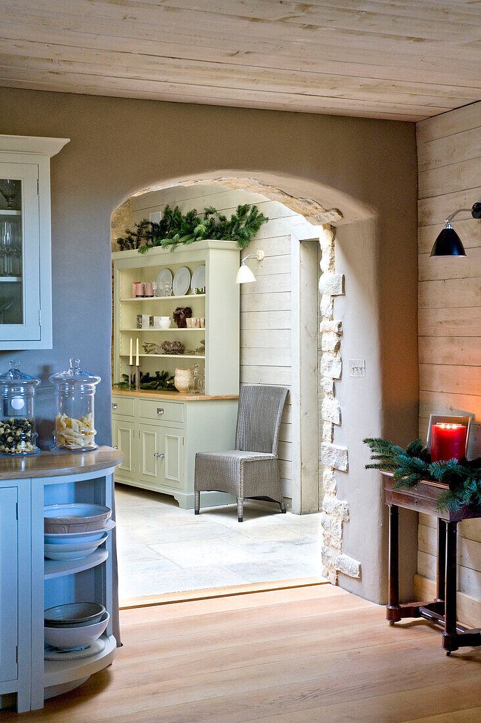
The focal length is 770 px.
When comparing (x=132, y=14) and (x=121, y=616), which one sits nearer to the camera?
(x=132, y=14)

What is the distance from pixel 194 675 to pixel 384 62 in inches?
100

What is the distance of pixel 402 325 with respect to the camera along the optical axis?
13.1ft

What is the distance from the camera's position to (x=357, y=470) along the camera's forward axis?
4078 millimetres

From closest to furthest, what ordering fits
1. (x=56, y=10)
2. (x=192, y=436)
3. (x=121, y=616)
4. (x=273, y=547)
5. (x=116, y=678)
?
(x=56, y=10)
(x=116, y=678)
(x=121, y=616)
(x=273, y=547)
(x=192, y=436)

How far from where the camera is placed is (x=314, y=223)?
4371 mm

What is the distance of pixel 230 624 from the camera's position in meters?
3.67

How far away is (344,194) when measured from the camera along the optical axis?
3.90m

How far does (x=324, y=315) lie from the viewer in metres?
4.34

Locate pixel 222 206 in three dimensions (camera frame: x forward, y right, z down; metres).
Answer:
(6.89, -0.16, -1.39)

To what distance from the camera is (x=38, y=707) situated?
283 centimetres

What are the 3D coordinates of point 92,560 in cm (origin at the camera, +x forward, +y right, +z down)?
(302, -58, 78)

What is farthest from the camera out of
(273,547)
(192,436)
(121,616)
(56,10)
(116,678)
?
(192,436)

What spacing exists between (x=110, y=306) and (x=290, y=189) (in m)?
1.18

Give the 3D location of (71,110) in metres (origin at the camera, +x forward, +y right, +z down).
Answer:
(3.40, -0.75, -1.11)

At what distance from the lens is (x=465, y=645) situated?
131 inches

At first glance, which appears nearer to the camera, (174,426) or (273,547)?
(273,547)

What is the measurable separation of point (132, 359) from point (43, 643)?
196 inches

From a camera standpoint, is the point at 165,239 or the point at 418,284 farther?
the point at 165,239

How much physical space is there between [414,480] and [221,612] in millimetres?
1218

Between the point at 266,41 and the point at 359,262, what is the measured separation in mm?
1548

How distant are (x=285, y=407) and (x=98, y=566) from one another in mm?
3201

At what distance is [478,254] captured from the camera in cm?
359
